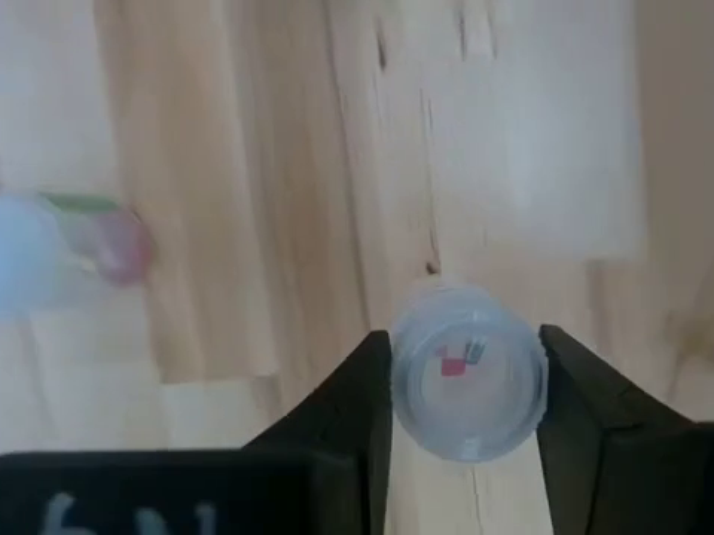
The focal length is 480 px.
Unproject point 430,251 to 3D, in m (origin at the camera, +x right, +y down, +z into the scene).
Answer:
(0.026, -0.005, 0.166)

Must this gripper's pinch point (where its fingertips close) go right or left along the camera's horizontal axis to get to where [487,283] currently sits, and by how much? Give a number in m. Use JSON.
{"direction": "right", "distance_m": 0.026}

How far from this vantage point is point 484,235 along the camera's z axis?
0.537 feet

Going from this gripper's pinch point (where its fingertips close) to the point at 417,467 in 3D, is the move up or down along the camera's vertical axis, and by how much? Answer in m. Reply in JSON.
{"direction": "down", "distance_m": 0.053}

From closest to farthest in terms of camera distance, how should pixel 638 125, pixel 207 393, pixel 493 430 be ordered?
pixel 493 430, pixel 638 125, pixel 207 393

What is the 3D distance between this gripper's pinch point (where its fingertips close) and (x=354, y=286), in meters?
0.067

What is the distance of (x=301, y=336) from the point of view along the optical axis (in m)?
0.174

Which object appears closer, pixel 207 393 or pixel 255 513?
pixel 255 513

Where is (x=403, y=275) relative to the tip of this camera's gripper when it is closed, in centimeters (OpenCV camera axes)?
(-0.3, -1.7, 6.0)

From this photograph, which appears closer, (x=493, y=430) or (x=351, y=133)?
(x=493, y=430)

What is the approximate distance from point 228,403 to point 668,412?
148 millimetres

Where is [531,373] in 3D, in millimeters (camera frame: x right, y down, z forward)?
(31, 19, 84)

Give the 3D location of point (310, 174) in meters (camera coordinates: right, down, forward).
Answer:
(-0.016, -0.032, 0.168)

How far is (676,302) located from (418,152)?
0.103 m

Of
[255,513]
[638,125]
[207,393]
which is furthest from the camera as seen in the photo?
[207,393]

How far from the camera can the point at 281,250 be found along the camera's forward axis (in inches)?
6.76

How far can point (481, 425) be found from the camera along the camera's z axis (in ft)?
0.289

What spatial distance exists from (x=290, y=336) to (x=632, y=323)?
0.120 meters

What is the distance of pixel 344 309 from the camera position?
17.1 centimetres

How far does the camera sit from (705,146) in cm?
15.3

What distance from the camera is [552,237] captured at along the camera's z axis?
161 millimetres

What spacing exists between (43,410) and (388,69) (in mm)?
175

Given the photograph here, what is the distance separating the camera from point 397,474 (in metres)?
0.175

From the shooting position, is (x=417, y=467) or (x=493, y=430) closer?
(x=493, y=430)

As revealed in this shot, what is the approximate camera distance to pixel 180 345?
0.179m

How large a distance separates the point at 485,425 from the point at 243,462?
63 mm

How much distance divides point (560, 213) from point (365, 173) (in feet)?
0.222
